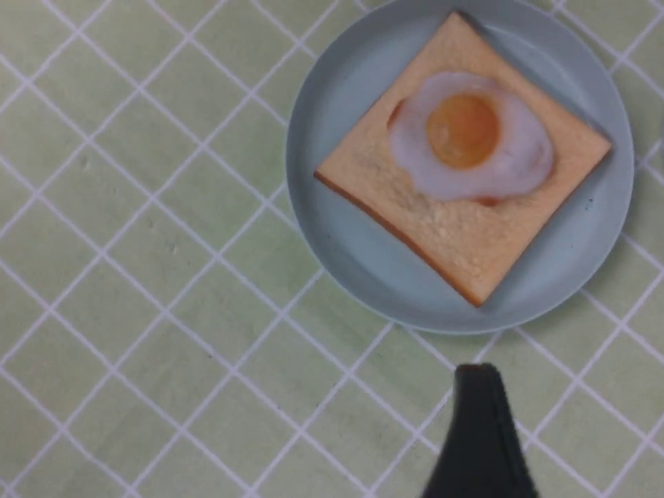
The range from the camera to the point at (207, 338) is 13.5 inches.
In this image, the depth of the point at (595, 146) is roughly 13.0 inches.
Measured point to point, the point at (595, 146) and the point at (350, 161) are 5.2 inches apart.
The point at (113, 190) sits 14.0 inches from the camera.
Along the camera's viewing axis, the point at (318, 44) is 14.3 inches out.
